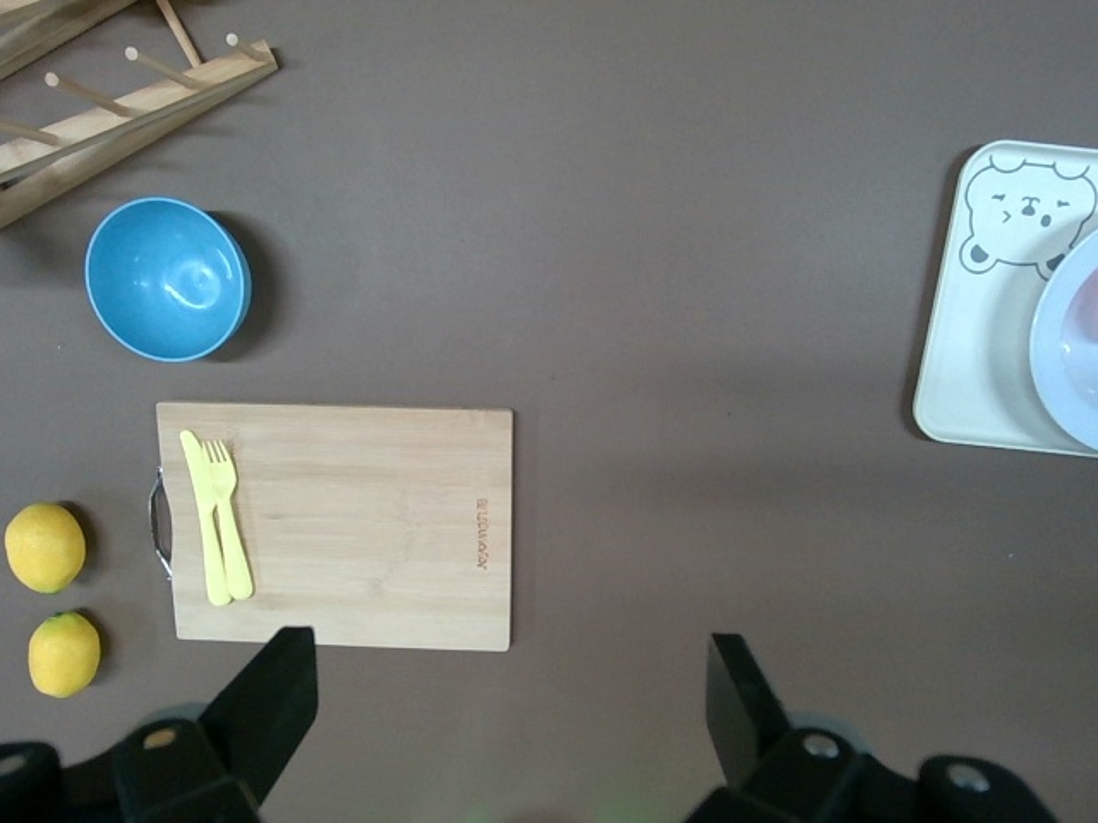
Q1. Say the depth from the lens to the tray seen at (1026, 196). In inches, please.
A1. 22.7 in.

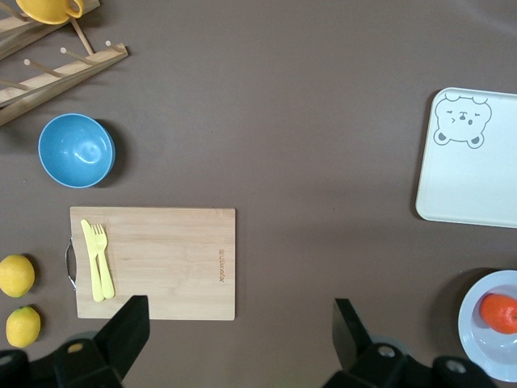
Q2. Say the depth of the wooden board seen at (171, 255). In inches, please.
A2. 25.0 in.

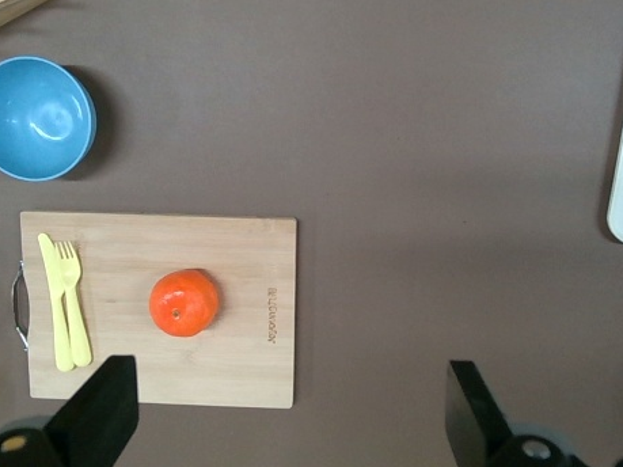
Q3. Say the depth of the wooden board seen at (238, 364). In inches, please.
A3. 25.4 in.

